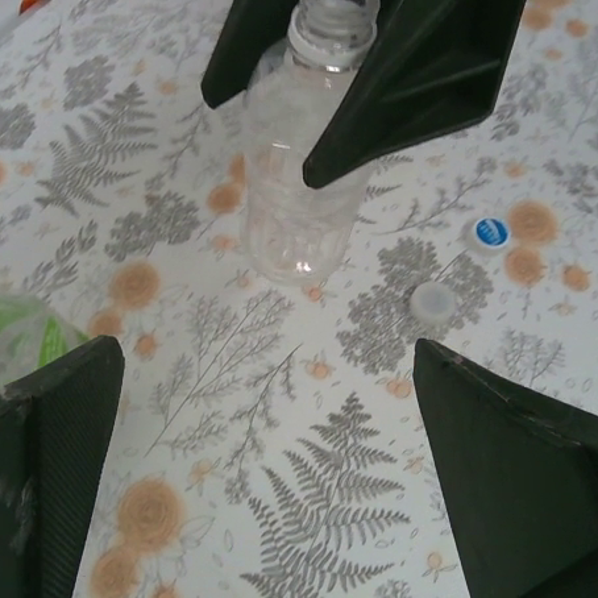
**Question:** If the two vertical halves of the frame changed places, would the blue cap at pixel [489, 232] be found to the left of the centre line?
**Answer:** Yes.

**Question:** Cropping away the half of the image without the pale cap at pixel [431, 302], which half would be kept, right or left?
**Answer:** Right.

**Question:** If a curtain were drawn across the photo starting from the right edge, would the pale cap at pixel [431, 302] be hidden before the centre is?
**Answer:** Yes.

